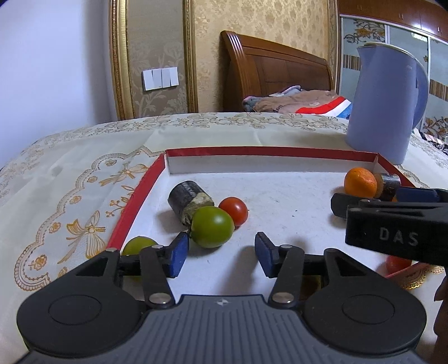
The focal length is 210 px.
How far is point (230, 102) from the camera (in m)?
1.120
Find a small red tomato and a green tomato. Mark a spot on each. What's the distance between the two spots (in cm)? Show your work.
Small red tomato: at (234, 206), depth ≈ 17.8 cm
Green tomato: at (212, 225), depth ≈ 15.1 cm
Difference in the image plane ≈ 2.1 cm
Depth difference = 17.8 - 15.1 = 2.7 cm
Total distance = sqrt(difference in the image plane^2 + depth difference^2) = sqrt(2.1^2 + 2.7^2) = 3.4 cm
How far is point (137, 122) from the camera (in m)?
0.494
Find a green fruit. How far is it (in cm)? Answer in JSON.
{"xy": [137, 243], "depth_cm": 12.8}
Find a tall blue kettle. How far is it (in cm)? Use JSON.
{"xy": [383, 74], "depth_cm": 25.0}
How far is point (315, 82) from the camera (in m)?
1.715
